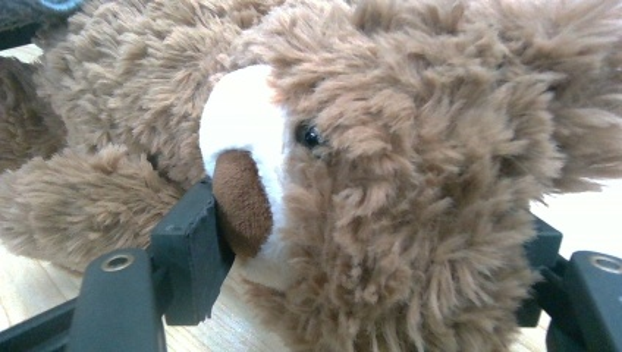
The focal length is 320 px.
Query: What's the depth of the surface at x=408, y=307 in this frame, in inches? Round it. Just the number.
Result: 3
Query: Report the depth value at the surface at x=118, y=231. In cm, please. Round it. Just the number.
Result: 12
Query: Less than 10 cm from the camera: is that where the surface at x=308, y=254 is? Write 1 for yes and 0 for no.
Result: 1
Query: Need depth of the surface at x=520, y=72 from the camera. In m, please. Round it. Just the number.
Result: 0.07
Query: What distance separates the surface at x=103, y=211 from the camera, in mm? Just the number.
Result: 115
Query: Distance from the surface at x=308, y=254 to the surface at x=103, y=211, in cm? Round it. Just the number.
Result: 8
